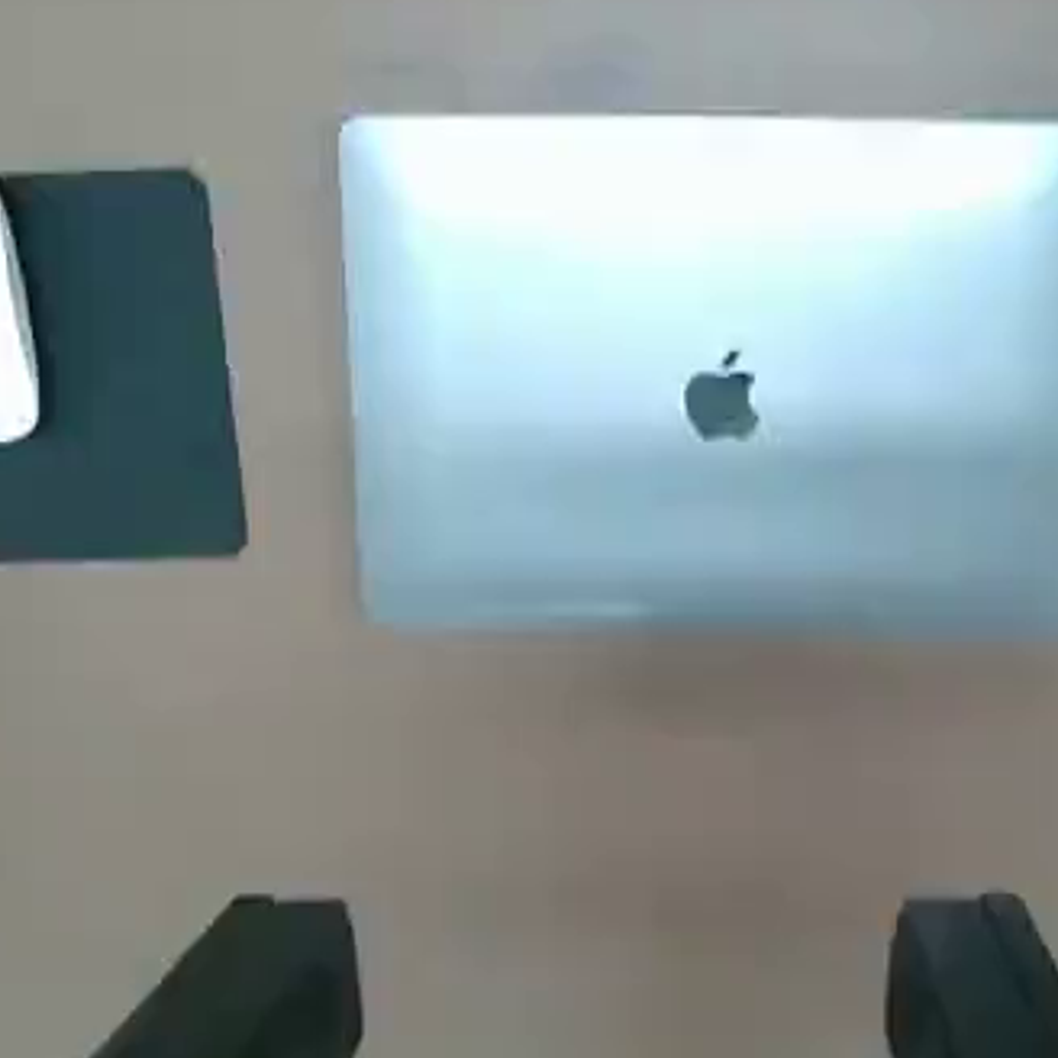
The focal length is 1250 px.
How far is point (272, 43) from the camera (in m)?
0.494
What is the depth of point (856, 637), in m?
0.545
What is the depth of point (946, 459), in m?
0.521
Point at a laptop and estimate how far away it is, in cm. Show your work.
Location: (698, 372)
Endpoints: (718, 628), (726, 119)
Size in the image = sqrt((726 - 718)^2 + (628 - 119)^2) = 509 px
Actual size: about 21.0 cm
Depth = focal length * actual size / size in the image = 1250 * 21.0 / 509 = 51.6 cm
